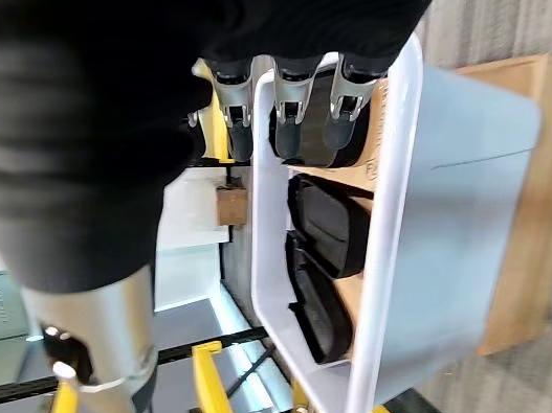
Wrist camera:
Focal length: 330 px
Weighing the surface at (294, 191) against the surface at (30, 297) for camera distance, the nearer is the surface at (30, 297).
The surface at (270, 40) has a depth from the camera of 7.4 cm.
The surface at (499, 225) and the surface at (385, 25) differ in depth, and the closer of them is the surface at (385, 25).
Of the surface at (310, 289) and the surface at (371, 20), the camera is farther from the surface at (310, 289).
